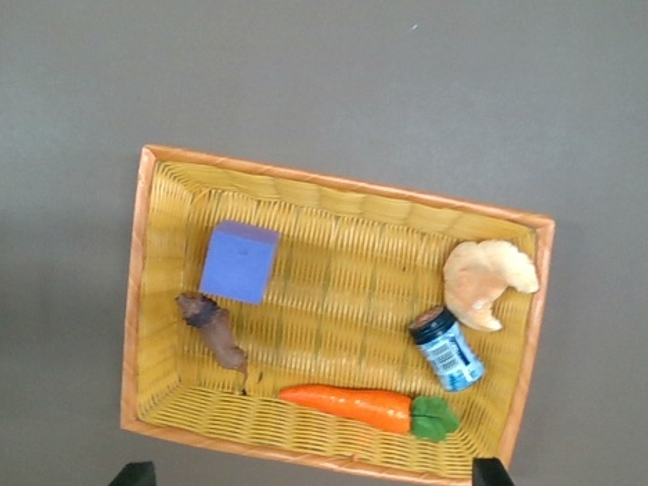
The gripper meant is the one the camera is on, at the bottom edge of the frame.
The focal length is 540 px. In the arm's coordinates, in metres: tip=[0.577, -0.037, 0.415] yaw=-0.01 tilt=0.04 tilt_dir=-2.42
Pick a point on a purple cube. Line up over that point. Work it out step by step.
Purple cube: at (240, 259)
Where the gripper would land: (348, 274)
Error right in the picture ≈ -0.099 m
Error up in the picture ≈ 0.025 m
Picture right, in the arm's axes = (cos(yaw), sin(yaw)) = (cos(-0.01), sin(-0.01)) = (1.000, -0.010)
Picture up, in the arm's axes = (-sin(yaw), cos(yaw)) = (0.010, 1.000)
Move = error right × picture right + error up × picture up = -0.099 × (1.000, -0.010) + 0.025 × (0.010, 1.000) = (-0.099, 0.026) m
Target = tip + move = (0.577, -0.037) + (-0.099, 0.026) = (0.478, -0.011) m
Distance to move = √((-0.099)² + 0.026²) = 0.102 m
Lined up to begin with (within 0.02 m)? 0.102 ≥ 0.02, so no
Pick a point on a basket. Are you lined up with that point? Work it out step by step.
Basket: at (366, 248)
Where the gripper would land: (348, 274)
Error right in the picture ≈ 0.020 m
Error up in the picture ≈ 0.028 m
Picture right, in the arm's axes = (cos(yaw), sin(yaw)) = (cos(-0.01), sin(-0.01)) = (1.000, -0.010)
Picture up, in the arm's axes = (-sin(yaw), cos(yaw)) = (0.010, 1.000)
Move = error right × picture right + error up × picture up = 0.020 × (1.000, -0.010) + 0.028 × (0.010, 1.000) = (0.020, 0.028) m
Target = tip + move = (0.577, -0.037) + (0.020, 0.028) = (0.597, -0.009) m
Distance to move = √(0.020² + 0.028²) = 0.034 m
Lined up (within 0.02 m)? 0.034 ≥ 0.02, so no
